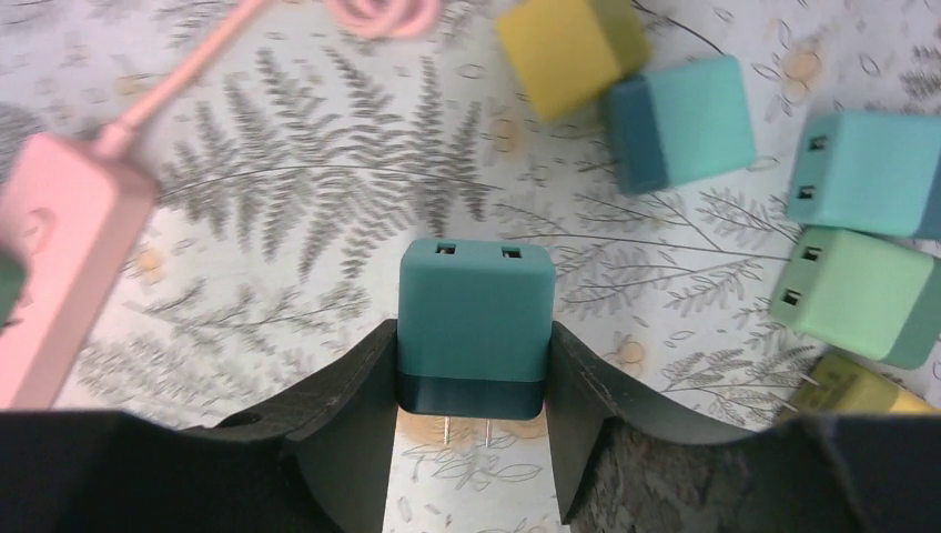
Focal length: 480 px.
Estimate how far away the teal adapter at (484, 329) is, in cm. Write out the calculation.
True span ≈ 3.9 cm
Endpoints: (398, 324), (550, 333)
Span in the image = √((550 - 398)² + (333 - 324)²) = 152 px
Depth = focal length × true span / span in the image = 480 × 3.9 / 152 = 12.3 cm
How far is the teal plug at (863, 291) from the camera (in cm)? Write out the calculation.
True span ≈ 4.0 cm
Endpoints: (845, 348), (881, 240)
Span in the image = √((881 - 845)² + (348 - 240)²) = 114 px
Depth = focal length × true span / span in the image = 480 × 4.0 / 114 = 16.8 cm
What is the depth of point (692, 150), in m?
0.17
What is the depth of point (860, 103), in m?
0.18
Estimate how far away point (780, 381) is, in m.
0.20
